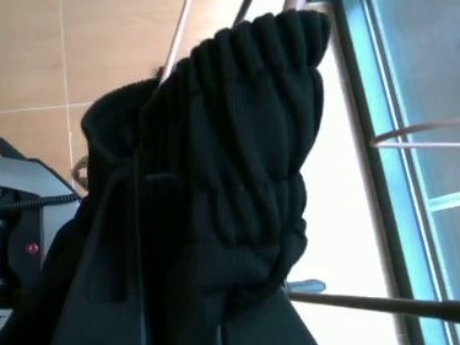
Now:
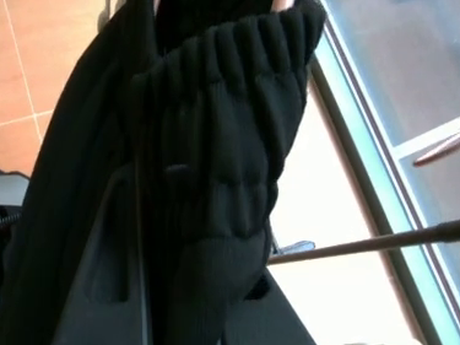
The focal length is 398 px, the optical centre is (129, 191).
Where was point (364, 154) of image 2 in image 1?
[397, 201]
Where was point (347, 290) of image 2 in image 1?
[351, 338]
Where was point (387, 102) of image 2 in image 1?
[432, 151]
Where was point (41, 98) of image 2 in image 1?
[77, 90]
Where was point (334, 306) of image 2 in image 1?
out of view
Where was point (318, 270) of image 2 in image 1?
[324, 312]
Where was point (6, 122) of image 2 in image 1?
[39, 107]
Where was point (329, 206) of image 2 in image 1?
[349, 249]
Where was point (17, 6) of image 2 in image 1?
out of view
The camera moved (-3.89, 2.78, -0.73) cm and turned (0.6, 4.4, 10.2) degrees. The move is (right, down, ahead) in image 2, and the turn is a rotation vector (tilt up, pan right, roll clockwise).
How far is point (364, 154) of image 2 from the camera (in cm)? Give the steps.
Same point in image 1: (397, 201)
Lens distortion: too large to triangulate
Depth ≈ 127.2 cm
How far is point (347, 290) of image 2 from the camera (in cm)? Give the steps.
Same point in image 1: (351, 338)
Lens distortion: too large to triangulate
Depth ≈ 121.0 cm
